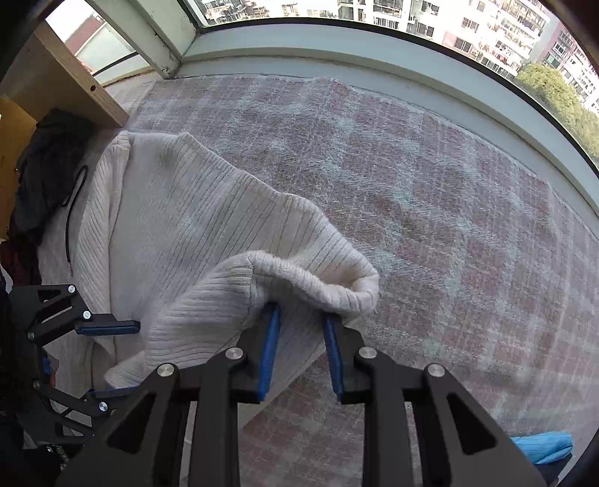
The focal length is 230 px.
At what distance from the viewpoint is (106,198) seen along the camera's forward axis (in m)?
0.162

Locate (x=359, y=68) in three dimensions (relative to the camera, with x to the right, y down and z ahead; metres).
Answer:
(0.057, -0.170, 0.164)

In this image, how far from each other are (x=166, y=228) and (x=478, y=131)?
11.02 inches

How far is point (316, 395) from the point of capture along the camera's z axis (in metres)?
0.140

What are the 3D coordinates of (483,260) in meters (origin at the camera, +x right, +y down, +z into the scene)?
(0.135, 0.009, 0.129)

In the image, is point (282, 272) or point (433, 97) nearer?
point (282, 272)

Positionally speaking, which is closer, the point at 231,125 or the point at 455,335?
the point at 455,335

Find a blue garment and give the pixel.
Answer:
(543, 445)

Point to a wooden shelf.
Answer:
[74,82]

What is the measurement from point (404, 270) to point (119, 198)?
255 millimetres

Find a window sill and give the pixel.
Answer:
(337, 48)

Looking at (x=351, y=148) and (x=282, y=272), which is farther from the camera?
(x=351, y=148)

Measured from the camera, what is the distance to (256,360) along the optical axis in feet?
0.238

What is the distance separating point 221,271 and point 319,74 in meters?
0.193

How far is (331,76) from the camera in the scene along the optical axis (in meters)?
0.168

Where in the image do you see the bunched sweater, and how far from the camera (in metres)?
(311, 281), 0.106 metres

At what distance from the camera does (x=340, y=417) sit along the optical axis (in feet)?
0.444

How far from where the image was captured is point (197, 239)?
14.8cm

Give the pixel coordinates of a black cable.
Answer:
[68,226]

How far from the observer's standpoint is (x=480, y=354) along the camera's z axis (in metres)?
0.121

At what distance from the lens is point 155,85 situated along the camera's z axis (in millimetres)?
208

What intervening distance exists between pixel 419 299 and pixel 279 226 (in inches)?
4.03

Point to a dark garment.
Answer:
[48, 168]
